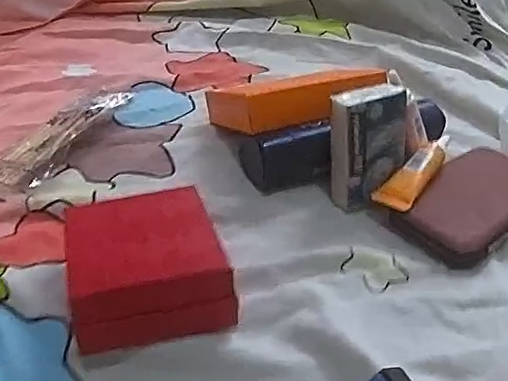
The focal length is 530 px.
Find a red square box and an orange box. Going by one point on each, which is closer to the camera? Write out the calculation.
Red square box: pixel (149, 273), depth: about 20.8 cm
Orange box: pixel (269, 103), depth: about 28.8 cm
Comparison: 20.8 < 28.8
Answer: red square box
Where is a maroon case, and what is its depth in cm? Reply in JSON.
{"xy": [479, 196], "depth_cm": 26.4}
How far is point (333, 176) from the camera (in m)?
0.283
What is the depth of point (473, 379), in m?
0.195
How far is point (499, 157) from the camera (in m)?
0.290
